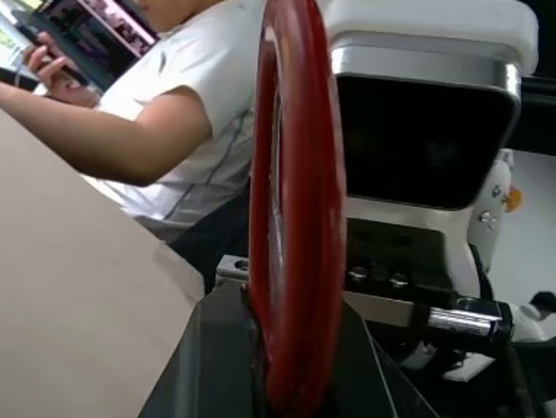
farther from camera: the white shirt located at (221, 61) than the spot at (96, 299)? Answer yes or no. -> Yes
